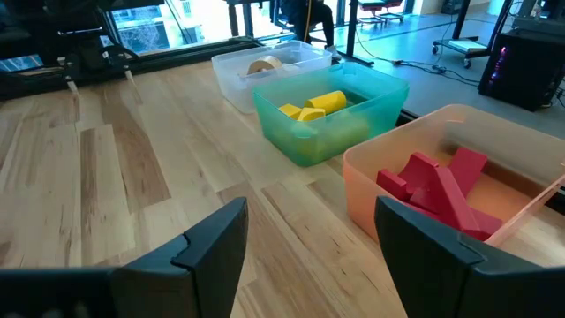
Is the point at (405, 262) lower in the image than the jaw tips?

yes

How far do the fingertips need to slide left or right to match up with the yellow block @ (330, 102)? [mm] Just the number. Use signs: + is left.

-53

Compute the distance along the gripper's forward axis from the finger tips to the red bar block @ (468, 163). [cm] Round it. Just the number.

19

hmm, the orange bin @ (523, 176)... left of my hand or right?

right

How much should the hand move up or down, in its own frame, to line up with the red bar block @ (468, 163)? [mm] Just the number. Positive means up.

-57

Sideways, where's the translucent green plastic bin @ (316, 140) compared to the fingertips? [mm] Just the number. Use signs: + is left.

-21

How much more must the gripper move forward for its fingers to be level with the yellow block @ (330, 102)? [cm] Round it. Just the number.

34

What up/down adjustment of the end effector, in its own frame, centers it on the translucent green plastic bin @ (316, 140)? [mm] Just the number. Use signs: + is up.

-37

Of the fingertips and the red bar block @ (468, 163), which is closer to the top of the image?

the red bar block @ (468, 163)

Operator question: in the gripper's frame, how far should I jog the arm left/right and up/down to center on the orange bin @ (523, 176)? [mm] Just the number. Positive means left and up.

[-233, -63]

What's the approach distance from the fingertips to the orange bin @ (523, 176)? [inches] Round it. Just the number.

7

